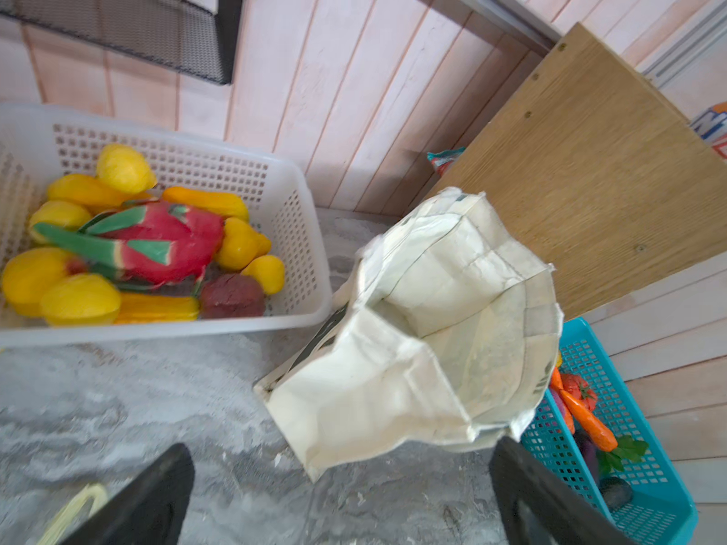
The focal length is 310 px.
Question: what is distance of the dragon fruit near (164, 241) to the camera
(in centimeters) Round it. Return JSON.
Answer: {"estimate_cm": 32}

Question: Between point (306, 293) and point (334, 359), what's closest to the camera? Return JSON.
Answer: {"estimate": "point (334, 359)"}

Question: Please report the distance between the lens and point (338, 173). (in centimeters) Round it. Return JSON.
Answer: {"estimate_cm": 59}

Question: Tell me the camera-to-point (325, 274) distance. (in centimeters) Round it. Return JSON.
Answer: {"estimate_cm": 40}

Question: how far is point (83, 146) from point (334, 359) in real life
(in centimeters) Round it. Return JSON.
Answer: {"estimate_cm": 39}

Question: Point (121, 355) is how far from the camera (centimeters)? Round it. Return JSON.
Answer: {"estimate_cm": 33}

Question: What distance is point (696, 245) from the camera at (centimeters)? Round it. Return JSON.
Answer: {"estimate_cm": 32}

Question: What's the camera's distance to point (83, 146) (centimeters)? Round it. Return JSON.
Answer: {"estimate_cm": 35}

